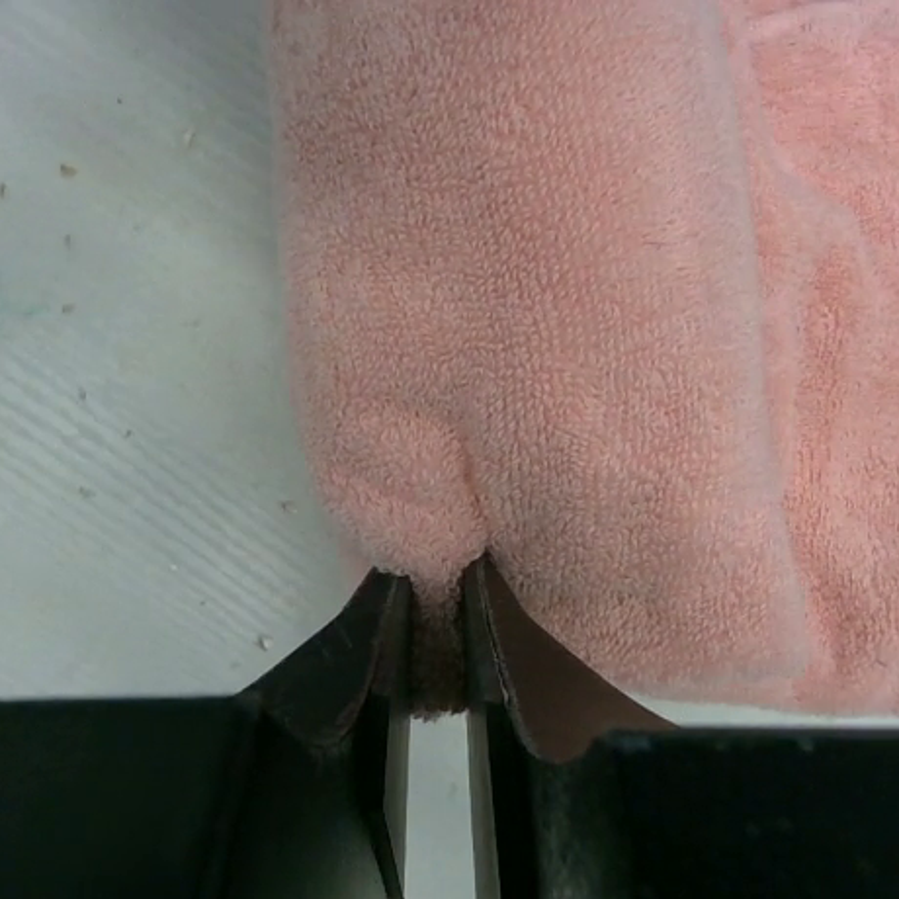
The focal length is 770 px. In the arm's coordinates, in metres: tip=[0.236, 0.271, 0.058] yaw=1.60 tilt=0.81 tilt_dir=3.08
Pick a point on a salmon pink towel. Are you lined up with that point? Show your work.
Salmon pink towel: at (587, 333)
Where the gripper would land if lowered straight down: (438, 573)
Offset right in the image ≈ 0.022 m
Offset up in the image ≈ 0.043 m
Image right, in the arm's axes = (cos(yaw), sin(yaw)) = (cos(1.60), sin(1.60)) = (-0.029, 1.000)
Image up, in the arm's axes = (-sin(yaw), cos(yaw)) = (-1.000, -0.029)
Move = offset right · image right + offset up · image up = 0.022 · (-0.029, 1.000) + 0.043 · (-1.000, -0.029) = (-0.044, 0.021) m
New position = tip + move = (0.236, 0.271) + (-0.044, 0.021) = (0.192, 0.292) m
Distance to move = √((-0.044)² + 0.021²) = 0.049 m
Lined up (within 0.02 m)? 0.049 ≥ 0.02, so no
